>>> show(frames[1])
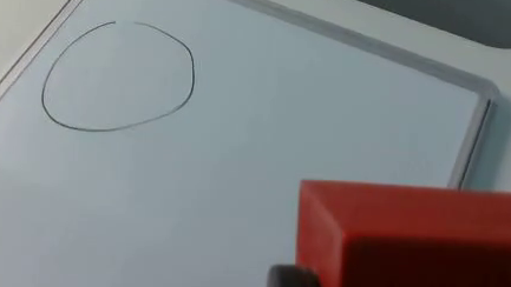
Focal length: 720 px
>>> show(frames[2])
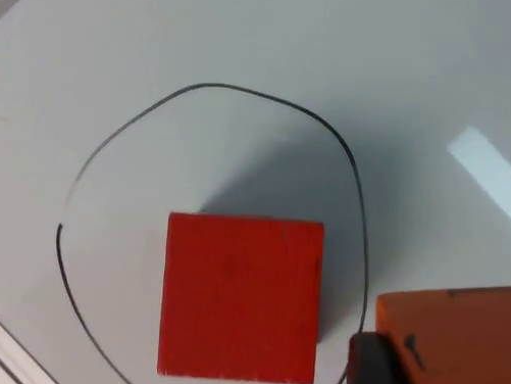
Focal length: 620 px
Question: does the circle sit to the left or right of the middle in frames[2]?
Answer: Right.

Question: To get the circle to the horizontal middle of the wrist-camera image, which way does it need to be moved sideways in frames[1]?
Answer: Right.

